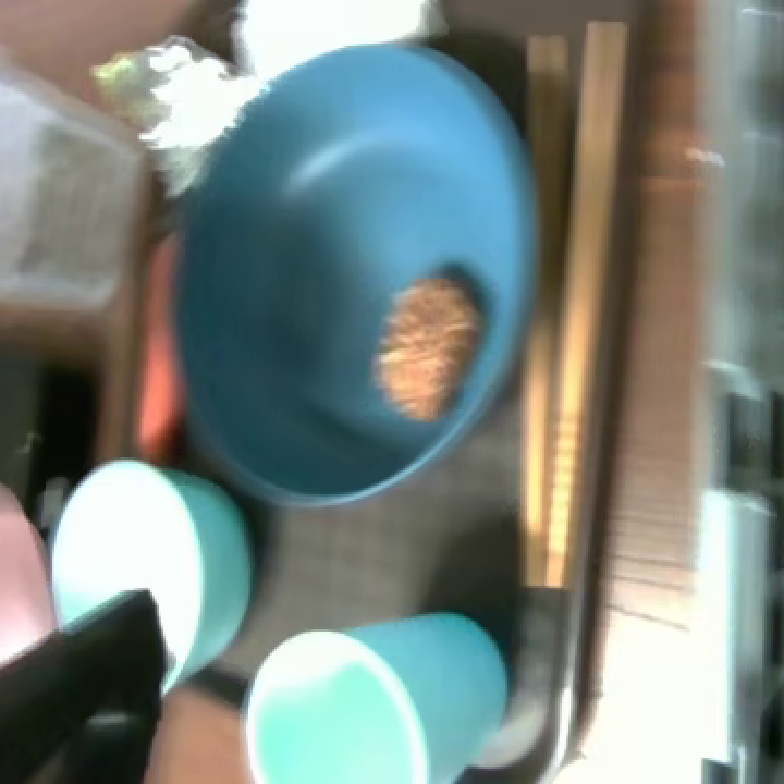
Input: Please say distance from gripper finger tip until the bowl at x=360, y=197. Answer in centimetres. Answer in JSON.
Output: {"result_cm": 30.2}
